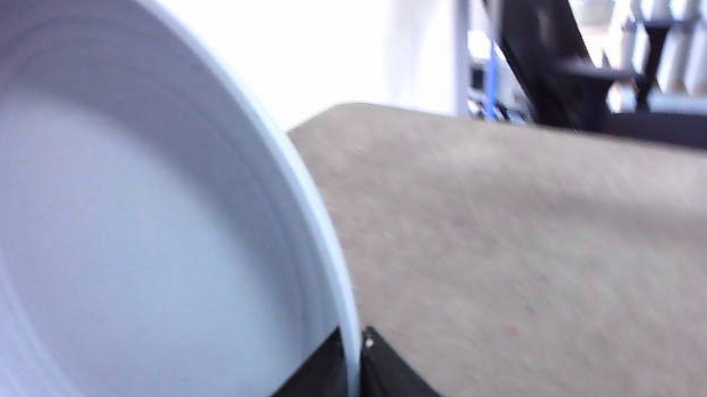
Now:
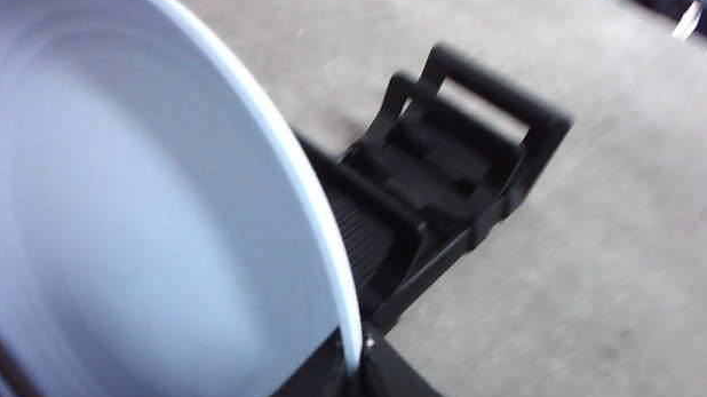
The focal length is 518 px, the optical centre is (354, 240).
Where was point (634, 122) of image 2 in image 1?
[459, 247]
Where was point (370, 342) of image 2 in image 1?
on the gripper
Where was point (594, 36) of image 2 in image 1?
[432, 176]
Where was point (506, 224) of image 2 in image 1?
hidden
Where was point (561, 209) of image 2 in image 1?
hidden
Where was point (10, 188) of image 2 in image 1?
out of view
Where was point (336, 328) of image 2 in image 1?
on the gripper
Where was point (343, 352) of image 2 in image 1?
on the gripper
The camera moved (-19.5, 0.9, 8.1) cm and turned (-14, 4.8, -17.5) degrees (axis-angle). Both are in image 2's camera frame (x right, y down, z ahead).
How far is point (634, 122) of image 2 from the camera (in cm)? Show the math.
In image 1: (459, 247)
Lens distortion: small
Without the rotation = (459, 247) rotated by (14, -4.8, 17.5) degrees = (429, 146)
Parallax in x = 429 - 634 = -205 px
Pixels from centre = 429 - 354 = 75 px
Depth = (focal length * move right - pixels from centre * move ahead) / parallax = (518 * (-19.5) - 75 * 8.1) / (-205) = (-10101 - 607.5) / (-205) = -10708.5 / (-205) = 52.2 cm
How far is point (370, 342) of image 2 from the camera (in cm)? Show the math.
In image 1: it moves with the camera, so can't triangulate
Estimated depth ≈ 11.9 cm
